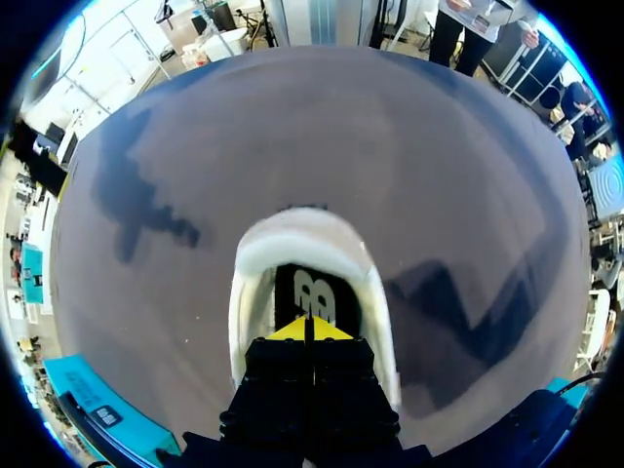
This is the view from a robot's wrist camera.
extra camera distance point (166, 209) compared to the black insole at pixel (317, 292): 84 millimetres
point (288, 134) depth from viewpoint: 204 millimetres
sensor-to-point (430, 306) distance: 166 millimetres
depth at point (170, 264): 190 millimetres
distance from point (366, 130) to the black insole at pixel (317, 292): 181 millimetres
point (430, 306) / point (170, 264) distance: 274 millimetres
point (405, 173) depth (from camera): 189 millimetres
